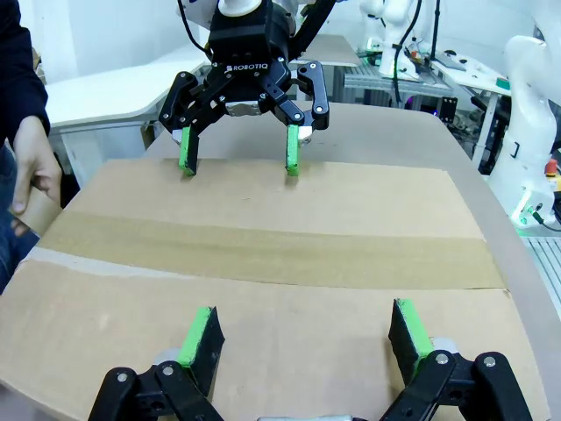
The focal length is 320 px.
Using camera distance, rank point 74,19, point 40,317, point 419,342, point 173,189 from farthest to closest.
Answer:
point 74,19 → point 173,189 → point 40,317 → point 419,342

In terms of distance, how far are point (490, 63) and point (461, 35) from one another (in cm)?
46.2

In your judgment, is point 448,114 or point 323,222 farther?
point 448,114

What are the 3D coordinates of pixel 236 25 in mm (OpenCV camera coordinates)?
(-39, -155, 210)

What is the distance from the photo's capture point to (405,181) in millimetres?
243

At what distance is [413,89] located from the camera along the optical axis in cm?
136.9

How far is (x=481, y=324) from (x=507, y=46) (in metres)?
0.65

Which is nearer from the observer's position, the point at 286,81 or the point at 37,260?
the point at 37,260

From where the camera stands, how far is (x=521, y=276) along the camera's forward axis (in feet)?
1.01

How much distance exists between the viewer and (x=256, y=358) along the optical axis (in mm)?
134

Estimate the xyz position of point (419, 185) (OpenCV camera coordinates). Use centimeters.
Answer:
(10.7, -3.3, 23.9)

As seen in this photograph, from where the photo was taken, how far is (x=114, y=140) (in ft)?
5.79

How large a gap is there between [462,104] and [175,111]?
331.3 cm

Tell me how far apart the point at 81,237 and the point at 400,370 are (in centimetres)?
21.7

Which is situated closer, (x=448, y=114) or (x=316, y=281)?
(x=316, y=281)

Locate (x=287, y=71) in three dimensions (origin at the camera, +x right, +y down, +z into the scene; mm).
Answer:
(1, -126, 236)

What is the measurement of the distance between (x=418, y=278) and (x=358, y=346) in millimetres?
57

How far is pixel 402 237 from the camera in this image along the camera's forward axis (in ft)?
0.64

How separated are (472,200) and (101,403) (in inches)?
19.14

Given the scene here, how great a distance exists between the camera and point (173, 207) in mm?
219

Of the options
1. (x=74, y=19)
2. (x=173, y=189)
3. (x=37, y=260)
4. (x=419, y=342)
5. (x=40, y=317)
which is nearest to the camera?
(x=419, y=342)

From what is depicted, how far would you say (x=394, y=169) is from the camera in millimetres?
255

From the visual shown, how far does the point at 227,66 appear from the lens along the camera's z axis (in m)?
0.24
